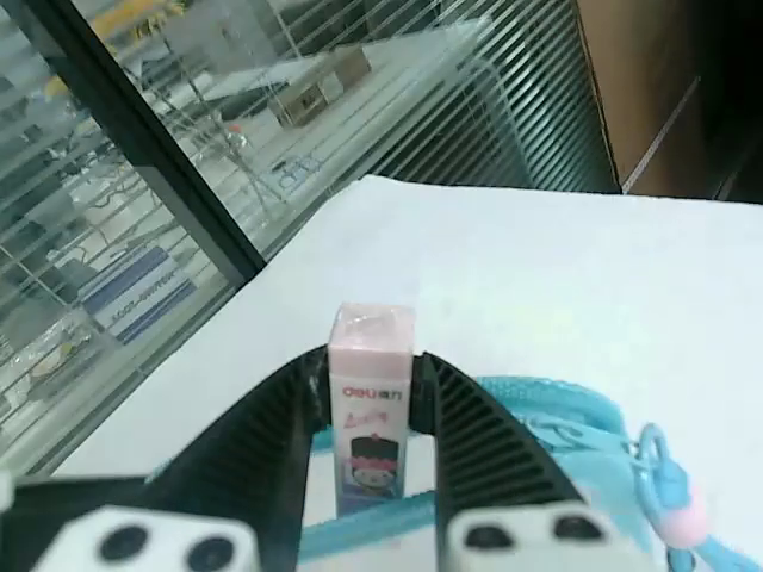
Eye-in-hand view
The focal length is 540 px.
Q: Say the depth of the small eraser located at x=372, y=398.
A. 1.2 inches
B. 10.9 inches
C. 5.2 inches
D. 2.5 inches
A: C.
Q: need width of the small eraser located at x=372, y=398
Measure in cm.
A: 1.9 centimeters.
